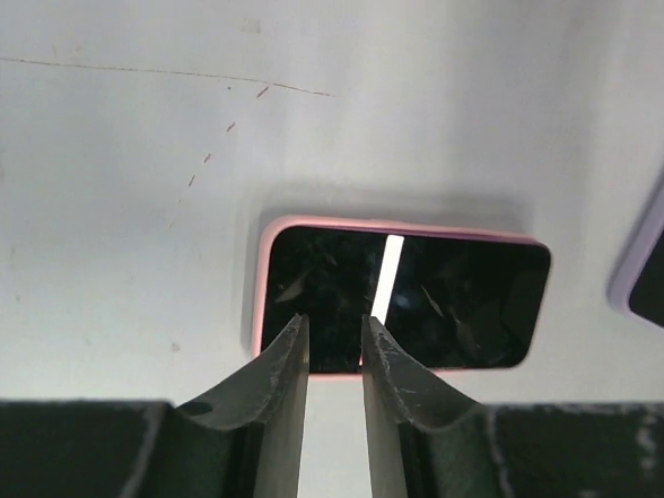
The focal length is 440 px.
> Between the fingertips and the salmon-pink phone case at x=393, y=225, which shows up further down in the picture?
the fingertips
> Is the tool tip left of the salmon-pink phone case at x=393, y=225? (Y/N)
Y
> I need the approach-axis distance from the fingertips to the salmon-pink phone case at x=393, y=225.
approximately 6.3 cm
